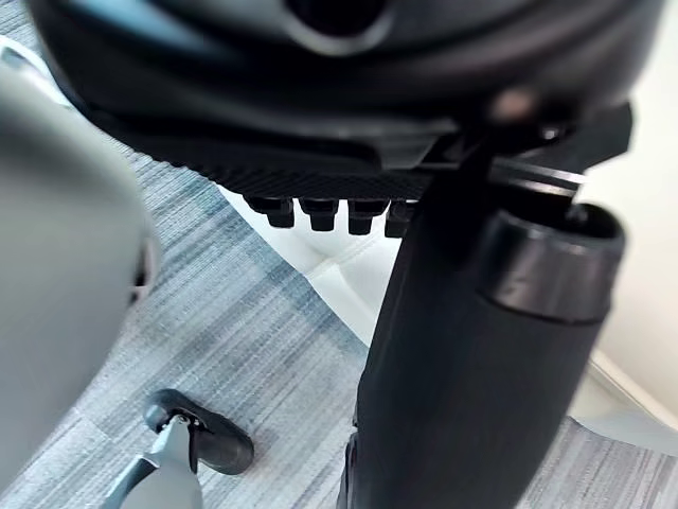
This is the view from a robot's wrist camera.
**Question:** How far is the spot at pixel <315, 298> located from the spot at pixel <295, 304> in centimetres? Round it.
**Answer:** about 4 centimeters

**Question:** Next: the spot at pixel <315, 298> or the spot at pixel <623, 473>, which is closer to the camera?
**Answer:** the spot at pixel <315, 298>

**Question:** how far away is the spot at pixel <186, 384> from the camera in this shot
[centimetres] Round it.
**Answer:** about 52 centimeters

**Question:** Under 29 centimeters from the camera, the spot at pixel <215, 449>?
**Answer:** no

